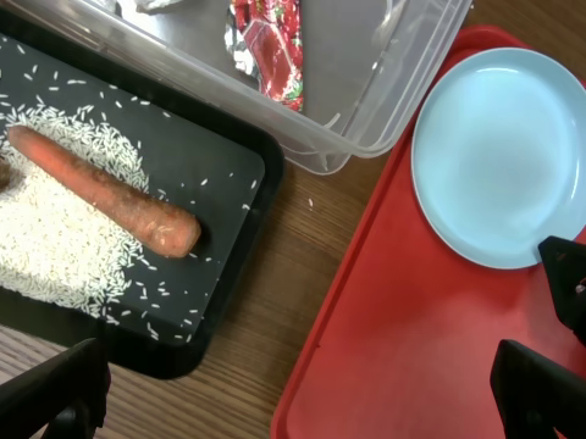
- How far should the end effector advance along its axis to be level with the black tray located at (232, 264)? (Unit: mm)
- Approximately 190 mm
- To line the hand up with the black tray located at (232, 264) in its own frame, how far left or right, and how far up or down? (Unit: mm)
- Left: 54 mm, down: 93 mm
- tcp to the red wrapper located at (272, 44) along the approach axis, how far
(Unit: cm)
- Approximately 25.1 cm
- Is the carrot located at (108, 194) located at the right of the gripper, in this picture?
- No
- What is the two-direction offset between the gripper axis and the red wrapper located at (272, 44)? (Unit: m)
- Left: 0.023 m, up: 0.061 m
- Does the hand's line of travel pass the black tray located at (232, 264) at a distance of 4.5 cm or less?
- No
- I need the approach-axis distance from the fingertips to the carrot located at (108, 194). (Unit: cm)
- Approximately 17.6 cm
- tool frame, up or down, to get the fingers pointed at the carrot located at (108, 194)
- Down
